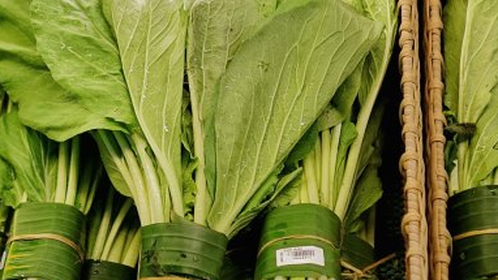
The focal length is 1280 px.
The direct distance between the barcode label located at [300, 255] and the green leaf wrapper located at [180, 263] works out to 9.1 cm.
The camera is separated from the crisp green leaf located at [280, 93] by 100.2 cm.
The photo places the barcode label located at [300, 255] at a depth of 96.6 cm.
The estimated depth of the green leaf wrapper located at [180, 263] from the camera is 95.8 cm.
The depth of the surface at [136, 95] is 101.5 cm.
